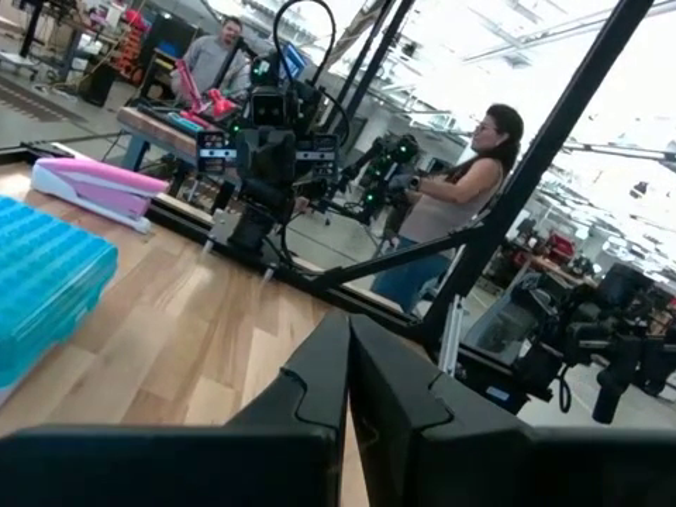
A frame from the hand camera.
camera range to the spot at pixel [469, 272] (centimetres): 78.0
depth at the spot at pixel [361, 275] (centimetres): 75.7
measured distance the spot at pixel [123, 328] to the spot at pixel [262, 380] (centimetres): 14.4
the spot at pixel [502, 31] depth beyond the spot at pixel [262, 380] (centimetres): 379.5
